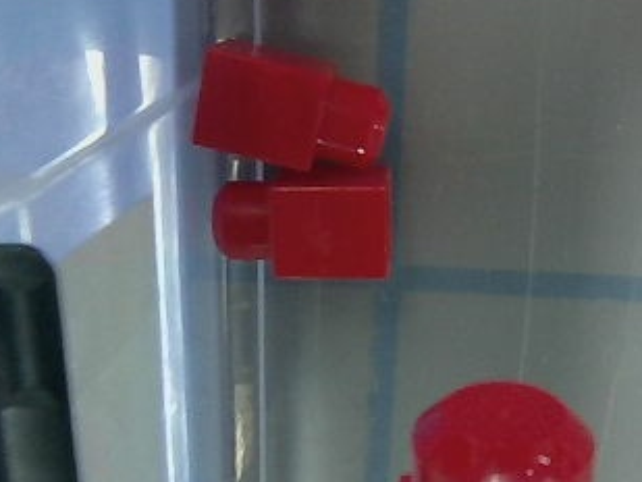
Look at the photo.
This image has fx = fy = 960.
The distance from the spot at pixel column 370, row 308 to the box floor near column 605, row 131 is 106 mm.
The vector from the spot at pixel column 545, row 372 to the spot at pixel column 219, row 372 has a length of 123 mm.
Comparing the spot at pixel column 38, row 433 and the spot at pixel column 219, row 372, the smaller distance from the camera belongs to the spot at pixel column 38, row 433.
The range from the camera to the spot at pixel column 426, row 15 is 322 mm.
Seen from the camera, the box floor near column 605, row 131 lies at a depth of 330 mm.
